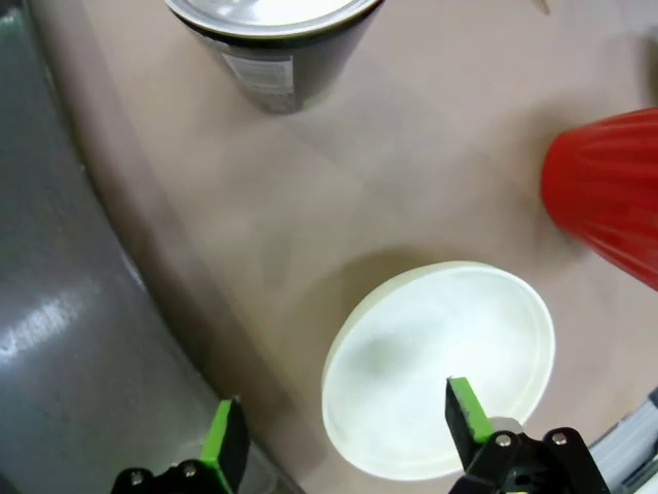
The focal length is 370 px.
Question: Point (259, 378) from point (165, 188), distance? In inches, please. Reply in plain English.
Answer: Going straight from point (259, 378) to point (165, 188) covers 4.2 in.

Question: Work out whether point (151, 418) or point (556, 293) is the more distant one. Reply in plain English.
Answer: As for point (151, 418) and point (556, 293), the farther away is point (556, 293).

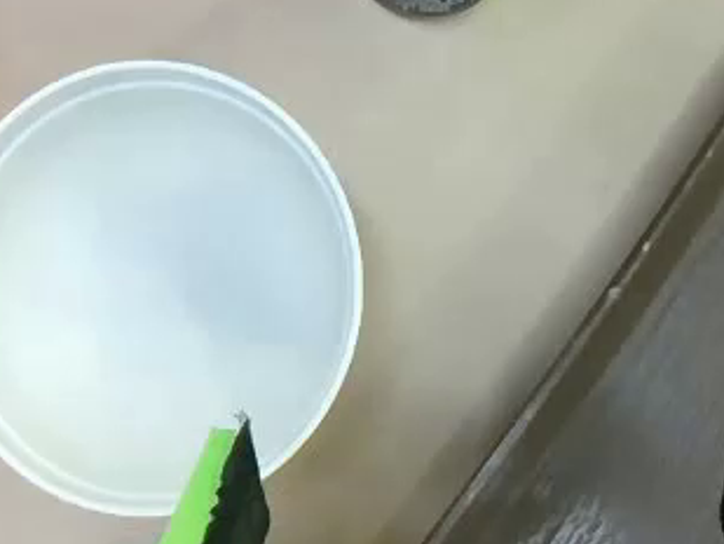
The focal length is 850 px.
Question: Point (537, 238) from point (92, 94), distance? In inches, please. Reply in plain English.
Answer: Going straight from point (537, 238) to point (92, 94) covers 5.4 in.

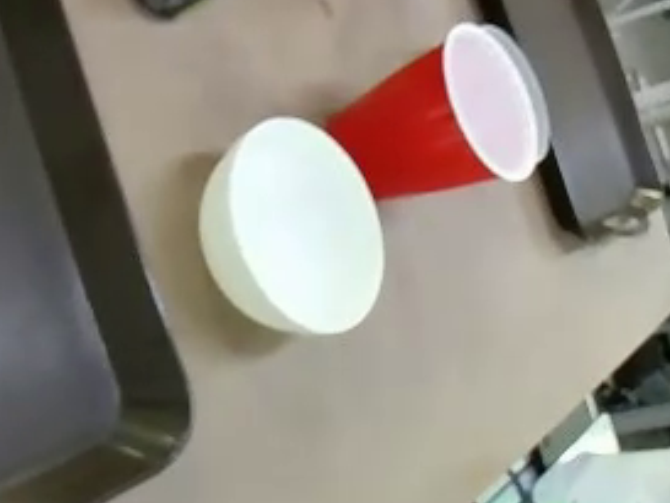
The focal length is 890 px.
Question: Point (236, 359) from point (266, 94), distance? In inches, please. Reply in plain English.
Answer: Going straight from point (236, 359) to point (266, 94) covers 6.4 in.

